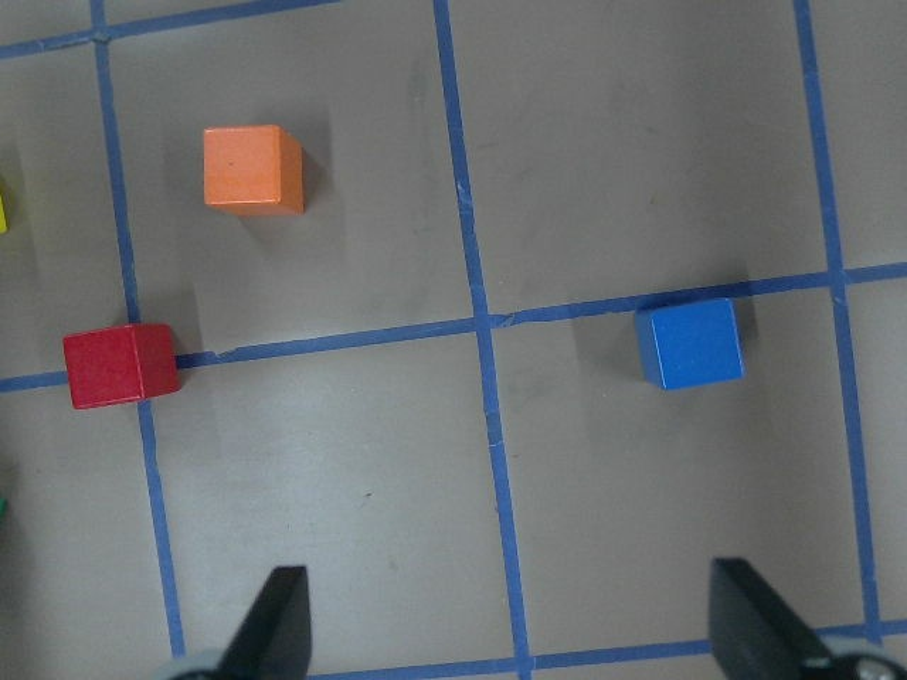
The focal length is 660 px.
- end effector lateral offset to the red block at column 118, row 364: left 0.228 m
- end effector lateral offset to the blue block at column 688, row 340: right 0.127 m
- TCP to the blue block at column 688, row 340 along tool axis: 0.242 m
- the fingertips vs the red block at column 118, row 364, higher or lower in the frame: lower
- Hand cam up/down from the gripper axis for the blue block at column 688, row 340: up
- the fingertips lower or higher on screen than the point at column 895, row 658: higher
